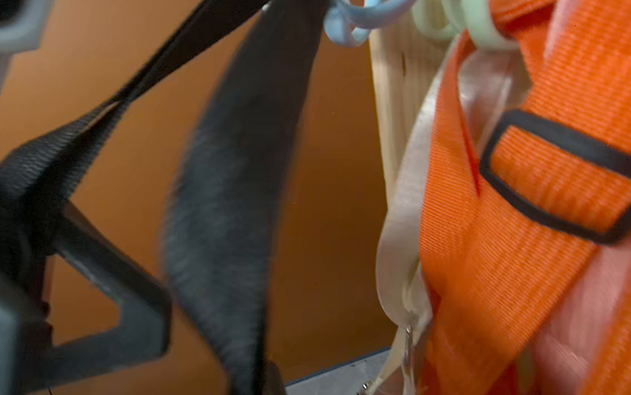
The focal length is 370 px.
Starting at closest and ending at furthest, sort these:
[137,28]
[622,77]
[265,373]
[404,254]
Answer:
[265,373], [622,77], [404,254], [137,28]

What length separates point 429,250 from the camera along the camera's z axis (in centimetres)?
20.3

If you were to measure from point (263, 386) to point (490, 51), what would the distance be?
154 millimetres

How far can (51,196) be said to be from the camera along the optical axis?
4.53 inches

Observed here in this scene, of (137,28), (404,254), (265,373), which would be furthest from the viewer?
(137,28)

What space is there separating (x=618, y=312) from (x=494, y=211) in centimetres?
5.3

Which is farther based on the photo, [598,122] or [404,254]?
[404,254]

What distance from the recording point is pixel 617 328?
4.67 inches

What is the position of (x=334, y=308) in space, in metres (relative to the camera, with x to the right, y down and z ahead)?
(0.026, 0.172, 0.654)

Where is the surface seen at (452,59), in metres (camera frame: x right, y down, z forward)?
(0.058, -0.057, 0.171)

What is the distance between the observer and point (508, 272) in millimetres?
165

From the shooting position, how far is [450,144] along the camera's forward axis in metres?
0.181

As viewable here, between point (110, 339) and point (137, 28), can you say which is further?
point (137, 28)

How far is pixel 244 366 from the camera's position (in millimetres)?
82

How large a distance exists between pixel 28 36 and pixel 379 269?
194 millimetres

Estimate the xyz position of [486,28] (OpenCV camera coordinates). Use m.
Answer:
(0.067, -0.064, 0.159)

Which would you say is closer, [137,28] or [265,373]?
[265,373]

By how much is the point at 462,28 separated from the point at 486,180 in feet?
0.243

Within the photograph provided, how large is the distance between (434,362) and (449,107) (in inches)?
4.77

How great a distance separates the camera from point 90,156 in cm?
11.6

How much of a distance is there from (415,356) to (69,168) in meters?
0.196

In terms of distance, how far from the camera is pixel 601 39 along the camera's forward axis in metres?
0.123

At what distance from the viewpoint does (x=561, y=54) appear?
0.131 meters
